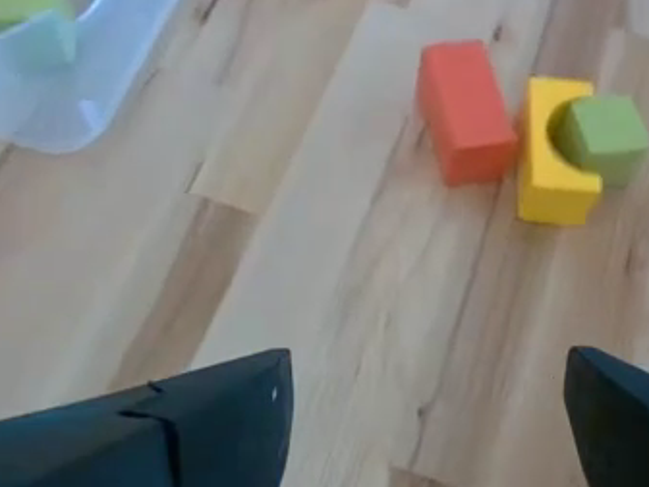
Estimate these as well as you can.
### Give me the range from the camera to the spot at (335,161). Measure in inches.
12.1

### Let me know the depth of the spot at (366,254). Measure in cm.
28.3

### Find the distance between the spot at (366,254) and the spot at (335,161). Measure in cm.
5.2

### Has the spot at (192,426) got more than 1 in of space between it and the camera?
Yes.

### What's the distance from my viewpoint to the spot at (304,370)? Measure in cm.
26.1

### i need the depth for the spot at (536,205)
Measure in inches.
10.8

